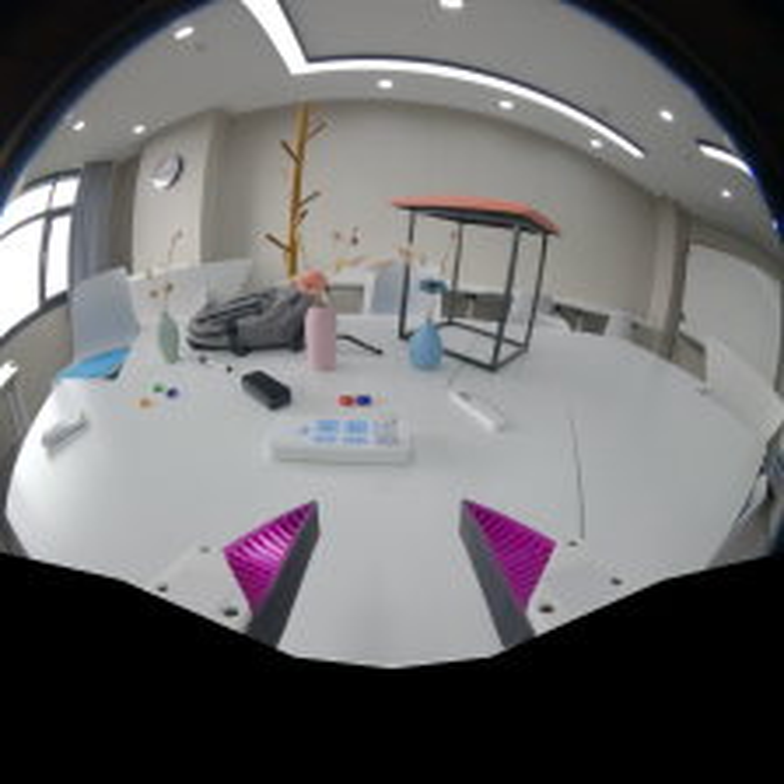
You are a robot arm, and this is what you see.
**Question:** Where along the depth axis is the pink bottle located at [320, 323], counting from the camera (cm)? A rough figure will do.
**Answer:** Looks like 68 centimeters.

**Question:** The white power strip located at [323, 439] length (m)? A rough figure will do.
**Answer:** Probably 0.21 meters.

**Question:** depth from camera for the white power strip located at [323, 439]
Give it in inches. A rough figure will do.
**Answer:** I'd estimate 17 inches.

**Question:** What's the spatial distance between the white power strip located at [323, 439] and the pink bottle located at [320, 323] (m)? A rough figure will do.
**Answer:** Roughly 0.34 meters.

